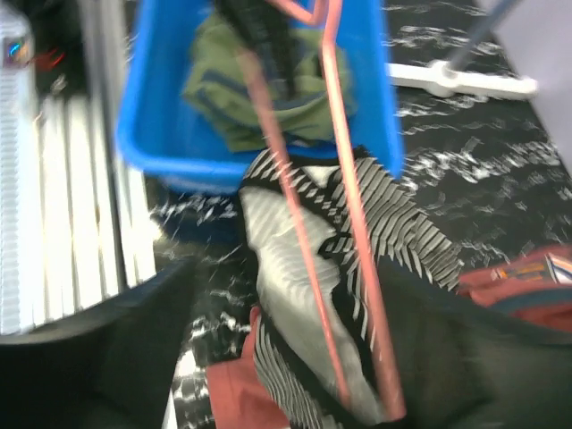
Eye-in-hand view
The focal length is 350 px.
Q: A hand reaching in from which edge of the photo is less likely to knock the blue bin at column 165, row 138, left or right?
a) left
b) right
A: b
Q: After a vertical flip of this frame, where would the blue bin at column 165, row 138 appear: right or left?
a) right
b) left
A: b
